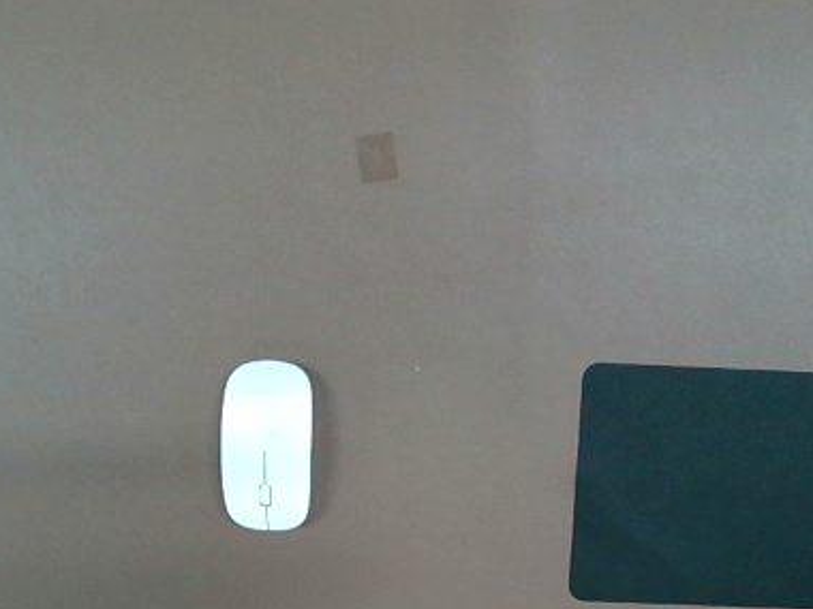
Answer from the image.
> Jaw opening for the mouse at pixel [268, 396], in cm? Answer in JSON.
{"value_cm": 5.8}
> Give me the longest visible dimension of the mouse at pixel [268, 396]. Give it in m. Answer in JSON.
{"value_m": 0.112}
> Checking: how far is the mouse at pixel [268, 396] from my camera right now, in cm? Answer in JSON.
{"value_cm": 53.2}
